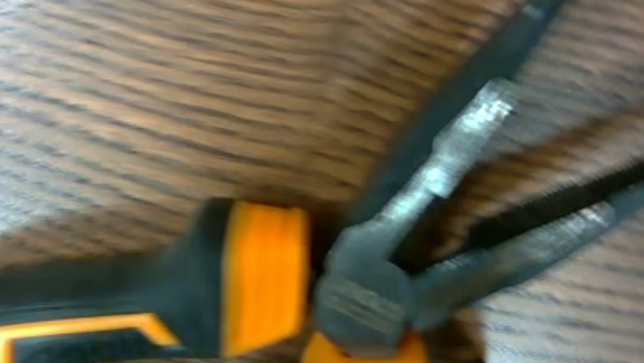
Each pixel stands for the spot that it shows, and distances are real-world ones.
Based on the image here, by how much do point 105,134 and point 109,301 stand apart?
0.088ft

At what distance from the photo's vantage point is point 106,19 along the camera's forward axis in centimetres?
7.5

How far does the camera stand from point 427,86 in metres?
0.08

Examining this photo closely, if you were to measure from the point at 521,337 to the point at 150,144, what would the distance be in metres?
0.07

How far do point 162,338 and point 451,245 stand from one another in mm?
50

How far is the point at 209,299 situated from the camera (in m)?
0.07

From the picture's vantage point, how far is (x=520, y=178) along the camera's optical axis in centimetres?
8.5

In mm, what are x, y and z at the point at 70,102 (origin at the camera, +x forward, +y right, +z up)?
(78, -40, 13)

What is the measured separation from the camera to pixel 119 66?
0.253 feet

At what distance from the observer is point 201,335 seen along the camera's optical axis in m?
0.07

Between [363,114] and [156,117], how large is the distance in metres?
0.03

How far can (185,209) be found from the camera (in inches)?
3.34

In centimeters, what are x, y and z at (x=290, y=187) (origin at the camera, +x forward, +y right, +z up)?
(8.4, -0.6, -0.1)

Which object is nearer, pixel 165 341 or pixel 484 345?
pixel 165 341

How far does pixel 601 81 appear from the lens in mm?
81

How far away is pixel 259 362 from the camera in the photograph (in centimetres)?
9.5

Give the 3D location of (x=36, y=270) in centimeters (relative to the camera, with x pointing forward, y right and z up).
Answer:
(8.5, -5.1, -1.6)

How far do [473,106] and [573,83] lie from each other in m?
0.02
